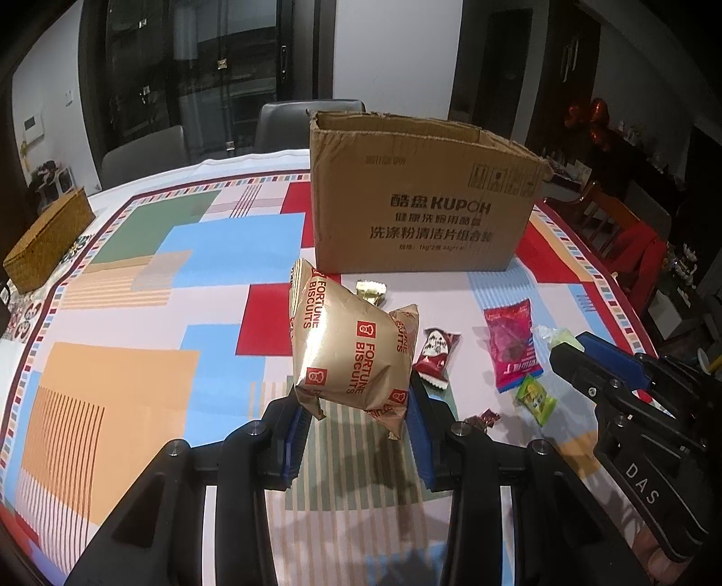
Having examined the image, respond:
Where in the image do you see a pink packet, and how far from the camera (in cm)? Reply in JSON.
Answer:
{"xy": [512, 345], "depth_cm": 21.6}

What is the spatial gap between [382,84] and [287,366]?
4.552 feet

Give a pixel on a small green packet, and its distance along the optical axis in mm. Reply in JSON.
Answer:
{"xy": [537, 399], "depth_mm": 192}

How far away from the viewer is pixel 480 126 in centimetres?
260.3

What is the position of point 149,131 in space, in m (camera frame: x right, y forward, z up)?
(-1.302, 1.093, 1.094)

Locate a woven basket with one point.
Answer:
(48, 239)

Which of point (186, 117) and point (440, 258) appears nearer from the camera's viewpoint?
point (440, 258)

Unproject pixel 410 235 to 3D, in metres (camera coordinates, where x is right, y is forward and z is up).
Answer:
(0.052, 0.262, 0.069)

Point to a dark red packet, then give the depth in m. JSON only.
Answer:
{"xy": [436, 352], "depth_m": 0.216}

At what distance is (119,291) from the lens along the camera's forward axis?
0.876 ft

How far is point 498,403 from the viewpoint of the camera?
20.5 centimetres

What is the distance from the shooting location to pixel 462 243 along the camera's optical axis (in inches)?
10.78

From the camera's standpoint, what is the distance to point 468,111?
2.683 metres

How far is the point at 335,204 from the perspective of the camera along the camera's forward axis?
8.99 inches

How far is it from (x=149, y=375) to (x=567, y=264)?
1.862ft

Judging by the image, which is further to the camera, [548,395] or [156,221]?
[156,221]

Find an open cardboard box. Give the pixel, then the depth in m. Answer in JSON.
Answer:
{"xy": [424, 199], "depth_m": 0.231}

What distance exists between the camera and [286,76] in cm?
100.4

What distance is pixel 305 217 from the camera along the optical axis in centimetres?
37.8

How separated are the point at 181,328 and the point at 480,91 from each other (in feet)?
12.415

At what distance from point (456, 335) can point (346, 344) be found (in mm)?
170

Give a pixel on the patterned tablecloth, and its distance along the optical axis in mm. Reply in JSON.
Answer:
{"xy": [136, 316], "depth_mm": 244}

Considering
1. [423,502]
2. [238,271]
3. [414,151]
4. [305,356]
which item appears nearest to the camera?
[305,356]
